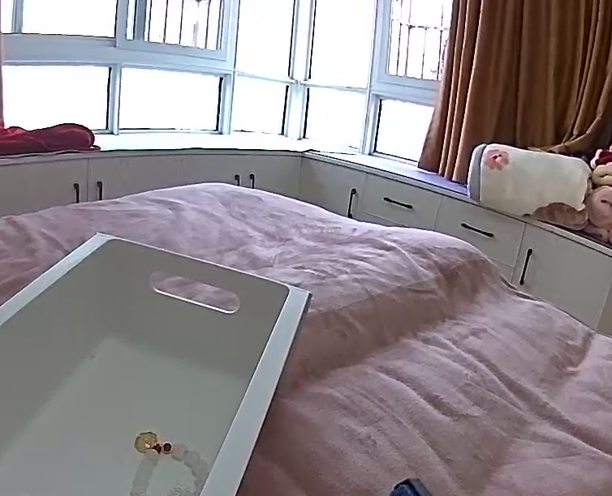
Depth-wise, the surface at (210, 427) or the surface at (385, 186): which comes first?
The surface at (210, 427)
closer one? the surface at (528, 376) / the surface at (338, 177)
The surface at (528, 376)
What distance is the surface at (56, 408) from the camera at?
About 1.1 ft
